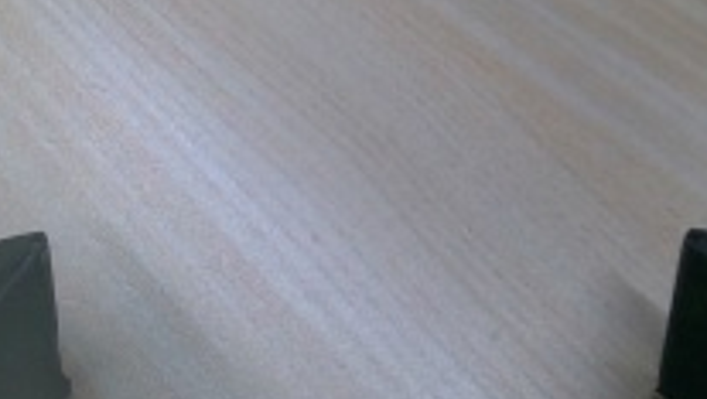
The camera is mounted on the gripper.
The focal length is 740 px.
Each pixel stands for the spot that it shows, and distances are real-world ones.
The estimated distance from the spot at 408,175 to the spot at 336,342 is 29 millimeters.
In camera coordinates, the spot at 52,196 has a depth of 112 millimeters.
The distance from the camera to the spot at 336,342 is 105 millimeters.
The actual distance between the spot at 469,22 and the spot at 52,196 is close to 75 millimeters.
The depth of the spot at 664,240 is 115 millimeters.
The spot at 469,22 appears at a camera distance of 131 millimeters.
Relative to the camera, the spot at 186,86 sits at a depth of 122 millimeters.
The spot at 408,175 sits 117 millimeters from the camera.
